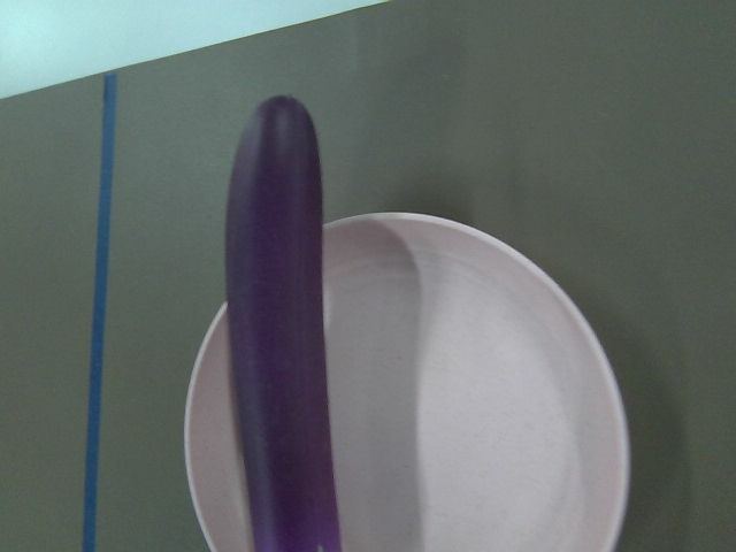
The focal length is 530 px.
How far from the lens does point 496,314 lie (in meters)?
0.232

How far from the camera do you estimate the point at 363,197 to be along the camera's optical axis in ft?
0.884

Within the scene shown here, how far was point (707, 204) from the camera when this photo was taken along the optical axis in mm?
208

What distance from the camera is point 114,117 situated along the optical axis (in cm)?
34.9

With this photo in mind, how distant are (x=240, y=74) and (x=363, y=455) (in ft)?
0.726

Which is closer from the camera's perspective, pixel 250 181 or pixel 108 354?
pixel 250 181

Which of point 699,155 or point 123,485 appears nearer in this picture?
point 699,155

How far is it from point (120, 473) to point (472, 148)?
0.913 ft

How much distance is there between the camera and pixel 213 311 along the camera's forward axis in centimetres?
30.4

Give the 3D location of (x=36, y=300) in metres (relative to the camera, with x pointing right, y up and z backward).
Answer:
(-0.229, -0.015, -0.367)

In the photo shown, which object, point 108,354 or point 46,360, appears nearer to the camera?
point 108,354

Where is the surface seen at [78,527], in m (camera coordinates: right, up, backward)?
(-0.182, -0.157, -0.335)

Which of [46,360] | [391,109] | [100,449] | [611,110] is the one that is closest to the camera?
[611,110]

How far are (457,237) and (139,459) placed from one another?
23.4 cm

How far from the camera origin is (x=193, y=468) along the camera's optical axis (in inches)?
10.00

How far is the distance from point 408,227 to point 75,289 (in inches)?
9.66

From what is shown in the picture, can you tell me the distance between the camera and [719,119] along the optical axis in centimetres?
20.9

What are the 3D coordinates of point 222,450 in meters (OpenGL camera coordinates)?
(-0.071, -0.084, -0.260)

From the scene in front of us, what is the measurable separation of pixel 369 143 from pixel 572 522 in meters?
0.194

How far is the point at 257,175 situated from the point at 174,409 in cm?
17.3

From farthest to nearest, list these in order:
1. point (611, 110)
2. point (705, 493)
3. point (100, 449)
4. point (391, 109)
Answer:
point (100, 449) > point (391, 109) > point (611, 110) > point (705, 493)

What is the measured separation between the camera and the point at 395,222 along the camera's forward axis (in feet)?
0.750

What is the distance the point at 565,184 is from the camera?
0.230 m
